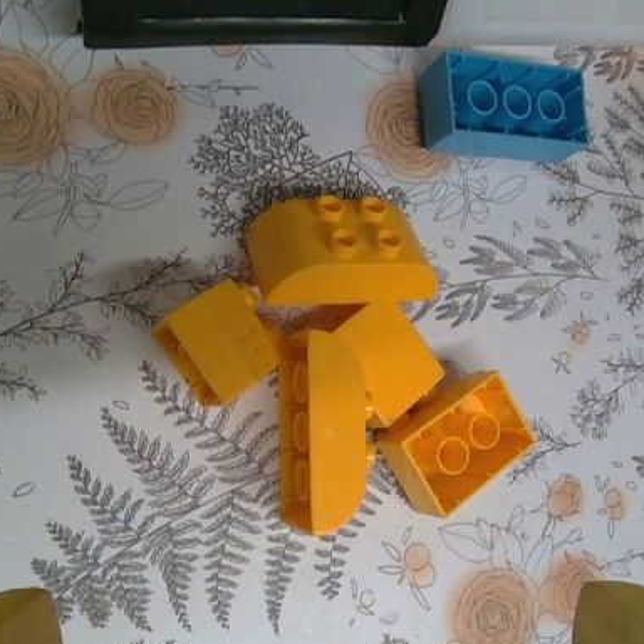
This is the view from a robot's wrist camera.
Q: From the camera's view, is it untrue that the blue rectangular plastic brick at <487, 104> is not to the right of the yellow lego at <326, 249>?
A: Yes.
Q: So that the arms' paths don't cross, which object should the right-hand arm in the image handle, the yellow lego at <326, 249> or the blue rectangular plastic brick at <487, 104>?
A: The blue rectangular plastic brick.
